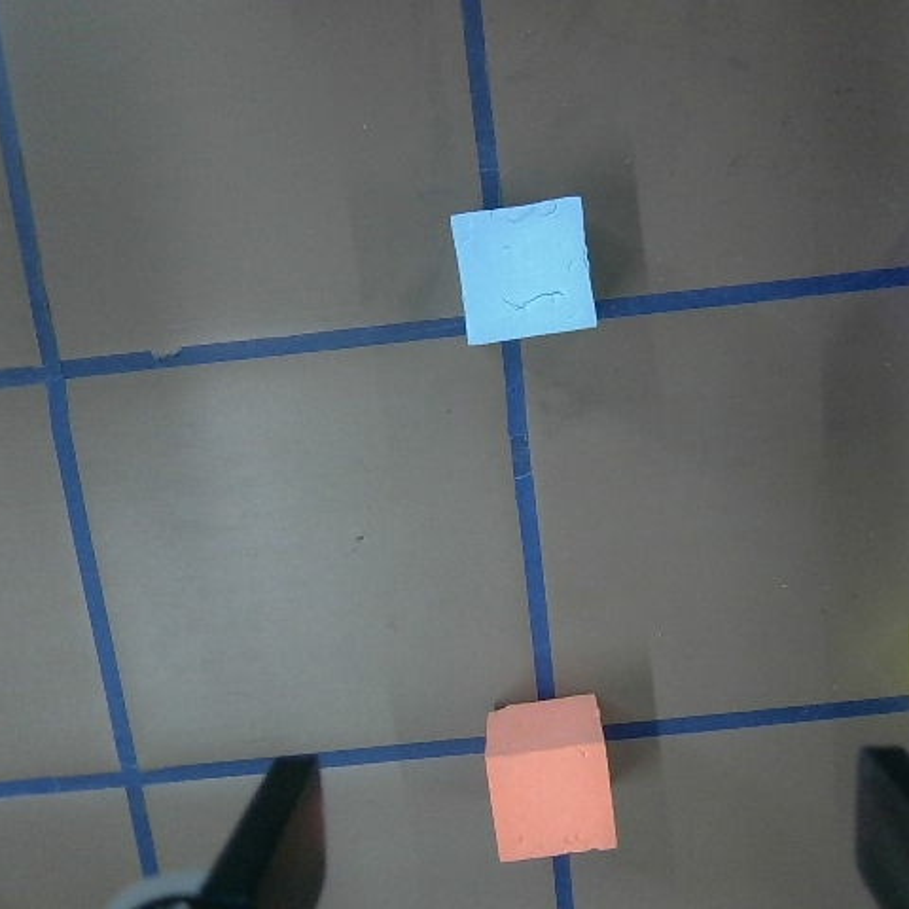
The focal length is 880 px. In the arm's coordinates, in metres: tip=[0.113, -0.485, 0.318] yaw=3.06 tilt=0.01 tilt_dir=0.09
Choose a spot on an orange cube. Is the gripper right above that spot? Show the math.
Orange cube: at (546, 752)
Going straight down, the gripper lands at: (549, 493)
Error right in the picture ≈ -0.005 m
Error up in the picture ≈ -0.124 m
Picture right, in the arm's axes = (cos(yaw), sin(yaw)) = (cos(3.06), sin(3.06)) = (-0.997, 0.082)
Picture up, in the arm's axes = (-sin(yaw), cos(yaw)) = (-0.082, -0.997)
Move = error right × picture right + error up × picture up = -0.005 × (-0.997, 0.082) + (-0.124) × (-0.082, -0.997) = (0.015, 0.123) m
Goal = tip + move = (0.113, -0.485) + (0.015, 0.123) = (0.128, -0.362) m
Length of the move = √(0.015² + 0.123²) = 0.124 m
Lined up (within 0.02 m)? 0.124 ≥ 0.02, so no
